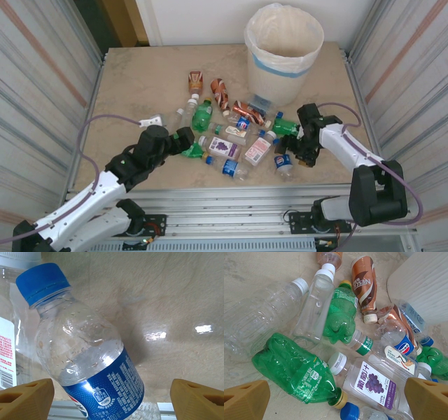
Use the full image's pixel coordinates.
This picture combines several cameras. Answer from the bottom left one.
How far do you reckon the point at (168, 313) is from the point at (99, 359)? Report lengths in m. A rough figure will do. 0.07
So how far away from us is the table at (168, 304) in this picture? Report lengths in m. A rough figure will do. 0.10
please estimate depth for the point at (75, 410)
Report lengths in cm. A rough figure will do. 21
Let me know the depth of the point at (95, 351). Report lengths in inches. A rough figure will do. 3
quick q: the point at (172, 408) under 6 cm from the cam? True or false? False.
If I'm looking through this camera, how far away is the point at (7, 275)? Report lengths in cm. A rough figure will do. 9
